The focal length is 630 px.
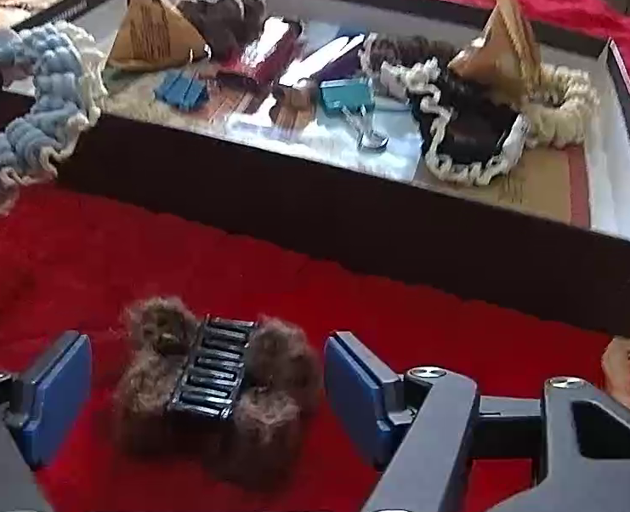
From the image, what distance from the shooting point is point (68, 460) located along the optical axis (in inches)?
6.42

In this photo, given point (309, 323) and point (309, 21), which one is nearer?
point (309, 323)

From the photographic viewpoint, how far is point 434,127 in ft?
0.848

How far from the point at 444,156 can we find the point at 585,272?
8.7cm

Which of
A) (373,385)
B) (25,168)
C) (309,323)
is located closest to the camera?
(373,385)

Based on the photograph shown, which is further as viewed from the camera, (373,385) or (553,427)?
(373,385)

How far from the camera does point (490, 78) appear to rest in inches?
11.85

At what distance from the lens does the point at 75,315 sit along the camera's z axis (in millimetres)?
205

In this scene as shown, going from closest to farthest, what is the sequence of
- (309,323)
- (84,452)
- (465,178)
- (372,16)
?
(84,452)
(309,323)
(465,178)
(372,16)

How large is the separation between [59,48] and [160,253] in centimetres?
9.6

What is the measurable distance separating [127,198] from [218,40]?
136mm

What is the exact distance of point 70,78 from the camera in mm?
151

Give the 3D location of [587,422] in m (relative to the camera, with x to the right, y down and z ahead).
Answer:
(0.041, 0.025, 0.087)

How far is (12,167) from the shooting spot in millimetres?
142

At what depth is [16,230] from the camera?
0.233m

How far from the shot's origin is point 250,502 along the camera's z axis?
0.524 ft

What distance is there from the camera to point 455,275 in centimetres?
22.5

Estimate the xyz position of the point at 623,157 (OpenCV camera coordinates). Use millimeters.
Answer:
(152, -43, 281)

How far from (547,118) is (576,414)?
9.54 inches

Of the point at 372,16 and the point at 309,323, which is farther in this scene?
the point at 372,16

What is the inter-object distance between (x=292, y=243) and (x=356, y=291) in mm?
31

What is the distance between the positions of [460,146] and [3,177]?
0.630ft

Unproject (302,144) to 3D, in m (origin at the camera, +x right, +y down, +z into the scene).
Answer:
(-0.005, -0.051, 0.289)
